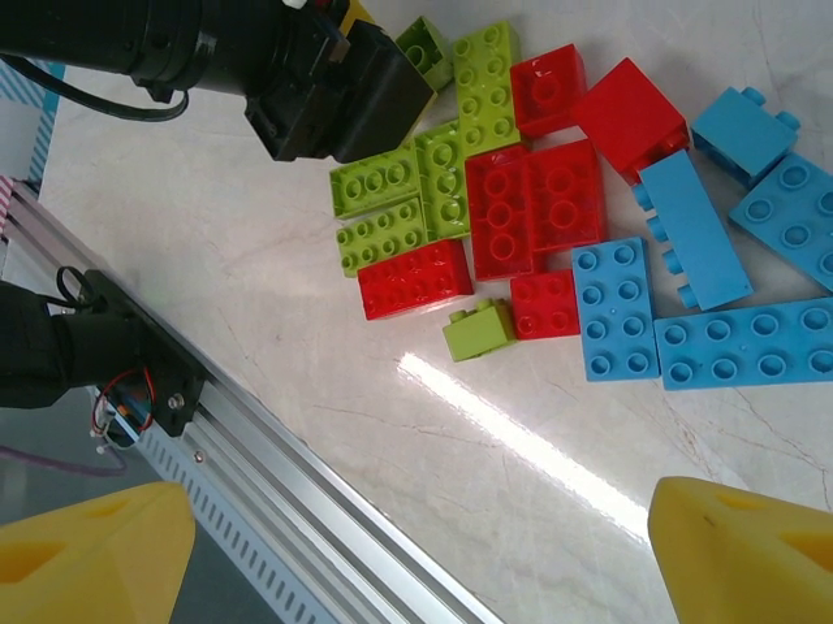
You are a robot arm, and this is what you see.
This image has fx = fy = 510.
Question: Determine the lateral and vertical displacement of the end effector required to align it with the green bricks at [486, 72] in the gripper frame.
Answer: Right: 3.6cm; up: 6.9cm

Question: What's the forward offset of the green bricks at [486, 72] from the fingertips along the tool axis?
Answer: 22.1cm

